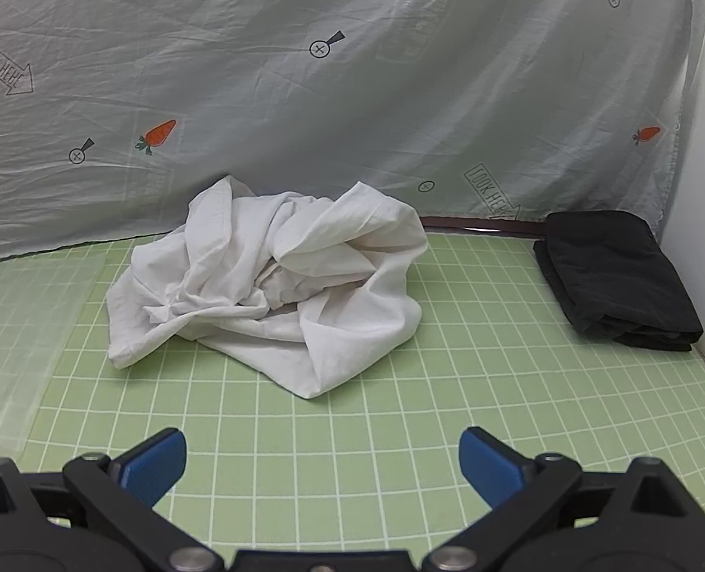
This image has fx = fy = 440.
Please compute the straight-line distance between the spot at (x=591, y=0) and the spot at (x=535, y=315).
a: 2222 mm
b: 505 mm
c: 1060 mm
b
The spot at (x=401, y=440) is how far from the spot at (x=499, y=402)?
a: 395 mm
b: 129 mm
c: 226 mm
b
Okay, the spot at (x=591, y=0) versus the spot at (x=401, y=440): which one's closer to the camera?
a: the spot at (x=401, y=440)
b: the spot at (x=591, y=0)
a
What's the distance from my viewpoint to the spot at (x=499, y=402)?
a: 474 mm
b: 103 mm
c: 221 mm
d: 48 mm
a
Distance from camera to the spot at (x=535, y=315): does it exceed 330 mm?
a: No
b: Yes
b
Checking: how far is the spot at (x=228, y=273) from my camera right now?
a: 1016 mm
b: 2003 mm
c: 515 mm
c
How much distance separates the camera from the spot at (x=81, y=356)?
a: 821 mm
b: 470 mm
b
